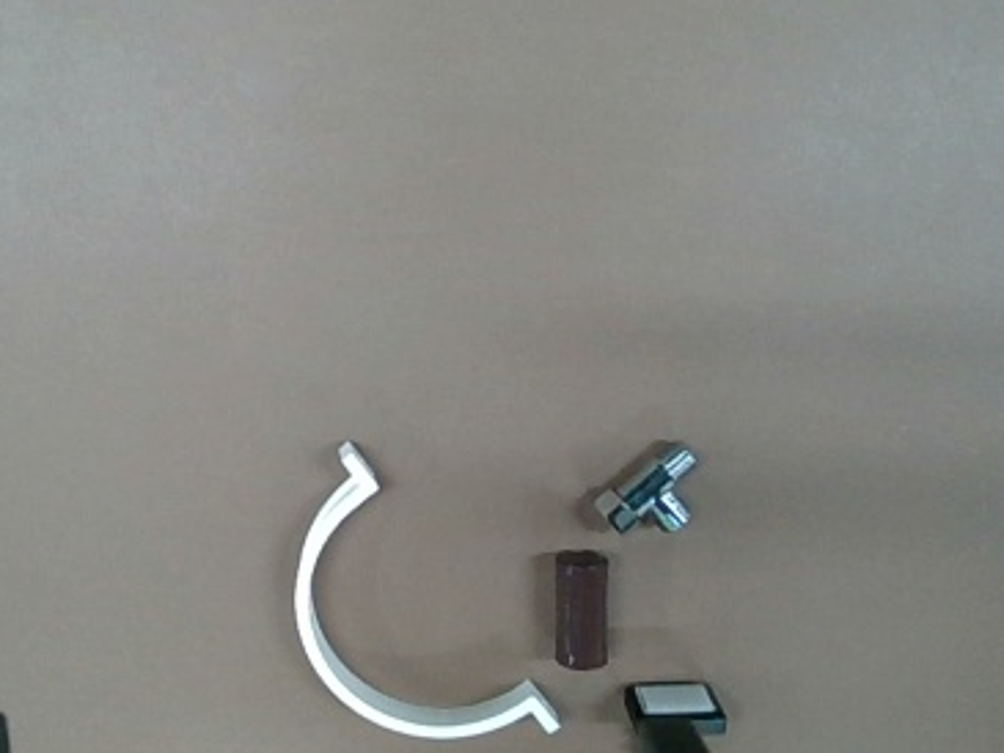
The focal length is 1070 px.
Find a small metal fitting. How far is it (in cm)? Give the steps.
Location: (642, 496)
Opposite edges: (637, 472), (677, 528)
Apparent size = √((677 − 637)² + (528 − 472)²) = 69 px
Physical size ≈ 3.8 cm
Depth = focal length × physical size / apparent size = 1070 × 3.8 / 69 = 58.9 cm
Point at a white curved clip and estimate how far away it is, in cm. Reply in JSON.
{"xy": [416, 721], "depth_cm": 60.6}
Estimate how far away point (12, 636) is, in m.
0.61
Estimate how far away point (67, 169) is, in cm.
57.1
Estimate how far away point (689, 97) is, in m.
0.57
